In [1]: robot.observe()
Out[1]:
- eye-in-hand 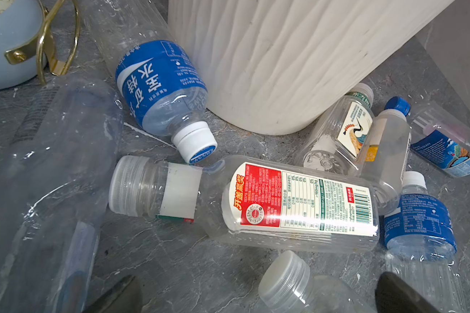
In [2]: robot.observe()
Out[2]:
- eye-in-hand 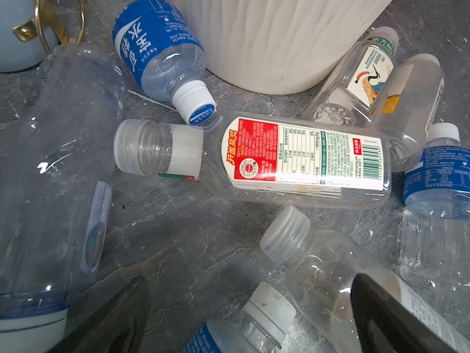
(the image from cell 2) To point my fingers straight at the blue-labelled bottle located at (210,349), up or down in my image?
down
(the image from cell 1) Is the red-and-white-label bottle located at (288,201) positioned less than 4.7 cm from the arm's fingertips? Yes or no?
No.
